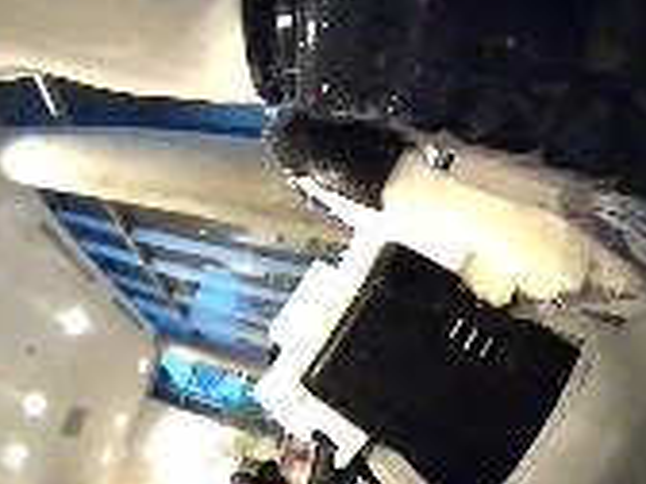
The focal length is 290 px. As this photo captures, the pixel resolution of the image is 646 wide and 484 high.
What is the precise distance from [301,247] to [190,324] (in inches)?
137.21

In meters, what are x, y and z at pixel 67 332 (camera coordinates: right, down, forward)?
(-3.777, 1.437, 3.217)

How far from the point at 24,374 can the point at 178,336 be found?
3854mm

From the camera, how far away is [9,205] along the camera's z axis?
209.3 cm

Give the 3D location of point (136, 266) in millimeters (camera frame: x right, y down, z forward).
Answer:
(-3152, 452, 4315)

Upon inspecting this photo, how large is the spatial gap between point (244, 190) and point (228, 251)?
206.5cm

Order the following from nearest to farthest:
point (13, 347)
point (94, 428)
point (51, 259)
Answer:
1. point (13, 347)
2. point (51, 259)
3. point (94, 428)

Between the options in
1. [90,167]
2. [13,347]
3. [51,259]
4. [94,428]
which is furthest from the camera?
[94,428]

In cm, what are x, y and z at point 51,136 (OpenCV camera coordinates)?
(-218.1, -89.4, 164.4)

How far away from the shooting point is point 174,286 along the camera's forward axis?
15.498 ft

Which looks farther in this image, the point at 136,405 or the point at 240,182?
the point at 136,405

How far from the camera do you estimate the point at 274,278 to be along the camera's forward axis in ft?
13.053

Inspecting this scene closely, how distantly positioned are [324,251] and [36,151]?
3.162 m

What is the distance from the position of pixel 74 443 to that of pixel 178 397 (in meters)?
2.721

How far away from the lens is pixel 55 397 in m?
2.898

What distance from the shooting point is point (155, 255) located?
387.2cm

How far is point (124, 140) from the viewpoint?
1654mm

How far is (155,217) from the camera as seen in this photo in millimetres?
3310

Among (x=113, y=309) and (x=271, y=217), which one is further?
(x=113, y=309)

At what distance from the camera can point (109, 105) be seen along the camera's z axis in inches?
89.06

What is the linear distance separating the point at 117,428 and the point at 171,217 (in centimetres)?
502.0

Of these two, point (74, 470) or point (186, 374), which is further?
point (186, 374)

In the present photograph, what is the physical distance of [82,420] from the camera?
3458 millimetres
